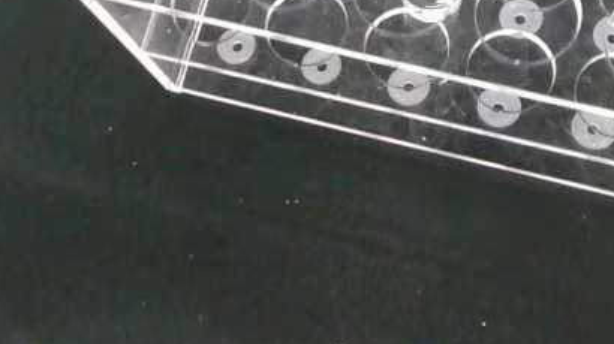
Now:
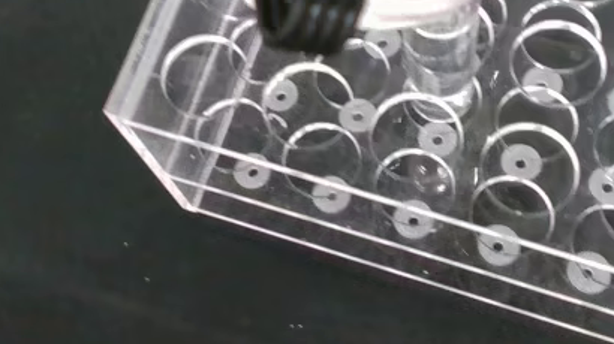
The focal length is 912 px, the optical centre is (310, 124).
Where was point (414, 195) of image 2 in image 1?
[407, 55]
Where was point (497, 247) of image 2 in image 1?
[498, 108]
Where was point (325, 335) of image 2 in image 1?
[322, 209]
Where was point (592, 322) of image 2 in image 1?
[598, 178]
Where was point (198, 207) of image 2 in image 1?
[182, 86]
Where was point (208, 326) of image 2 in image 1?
[201, 207]
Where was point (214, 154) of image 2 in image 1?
[194, 27]
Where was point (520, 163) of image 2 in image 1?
[519, 19]
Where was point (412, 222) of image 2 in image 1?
[407, 87]
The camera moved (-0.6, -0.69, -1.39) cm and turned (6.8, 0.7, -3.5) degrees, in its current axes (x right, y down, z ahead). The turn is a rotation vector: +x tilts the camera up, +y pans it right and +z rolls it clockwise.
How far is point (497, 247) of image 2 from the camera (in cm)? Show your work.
In image 1: (498, 108)
Lens distortion: small
Corrected for the turn = (498, 108) rotated by (-6.8, -0.7, 3.5) degrees = (485, 228)
Disparity in y = 228 - 247 = -19 px
Pixels from centre = 228 - 124 = 104 px
Depth = (focal length * move down - pixels from centre * move ahead) / disparity = (912 * (-0.69) - 104 * (-1.39)) / (-19) = (-629.28 - (-144.56)) / (-19) = -484.72 / (-19) = 25.5 cm
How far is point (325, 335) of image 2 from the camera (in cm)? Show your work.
In image 1: (322, 209)
Lens distortion: small
Corrected for the turn = (322, 209) rotated by (-6.8, -0.7, 3.5) degrees = (302, 320)
Disparity in x = 302 - 325 = -23 px
Pixels from centre = 302 - 310 = -8 px
Depth = (focal length * move right - pixels from centre * move ahead) / disparity = (912 * (-0.6) - (-8) * (-1.39)) / (-23) = (-547.2 - 11.12) / (-23) = -558.32 / (-23) = 24.3 cm
